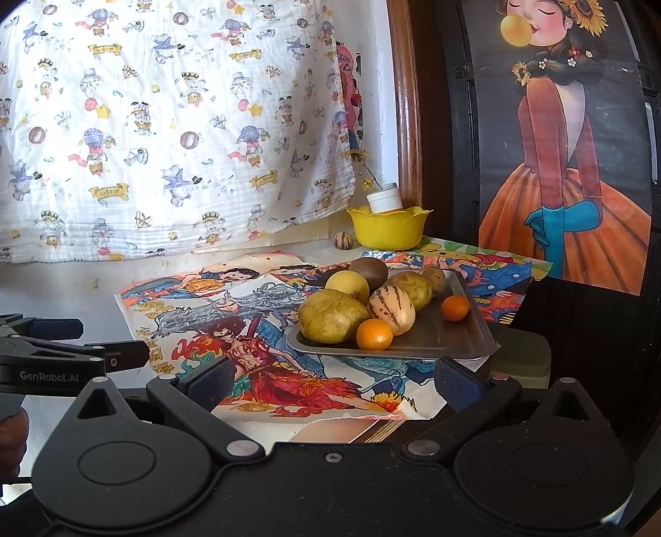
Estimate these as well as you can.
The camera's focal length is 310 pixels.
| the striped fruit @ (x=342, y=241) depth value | 77.0 cm |
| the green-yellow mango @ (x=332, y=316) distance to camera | 29.0 cm |
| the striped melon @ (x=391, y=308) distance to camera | 30.0 cm |
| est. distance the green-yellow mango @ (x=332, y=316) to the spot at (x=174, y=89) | 50.0 cm |
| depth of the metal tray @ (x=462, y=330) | 31.5 cm |
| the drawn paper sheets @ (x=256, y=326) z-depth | 33.3 cm |
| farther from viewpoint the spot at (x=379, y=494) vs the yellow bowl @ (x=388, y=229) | the yellow bowl @ (x=388, y=229) |
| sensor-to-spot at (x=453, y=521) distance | 3.5 cm |
